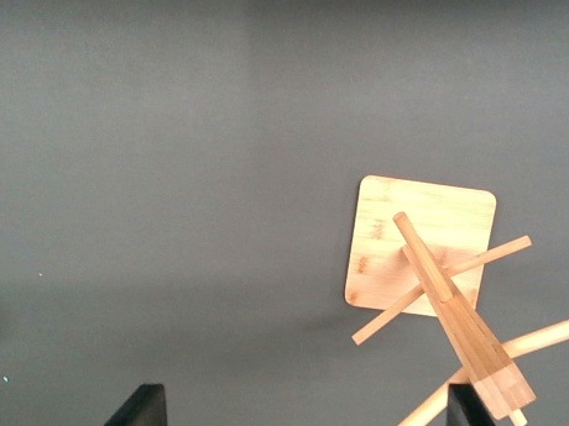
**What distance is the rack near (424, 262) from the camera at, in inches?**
Around 15.2 inches

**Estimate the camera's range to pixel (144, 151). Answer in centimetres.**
Around 58.9 centimetres

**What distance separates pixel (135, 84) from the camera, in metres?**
Around 0.578 metres

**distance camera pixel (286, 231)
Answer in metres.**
Around 0.583 metres

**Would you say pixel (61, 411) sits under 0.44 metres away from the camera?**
No

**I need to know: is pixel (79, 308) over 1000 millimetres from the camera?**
No

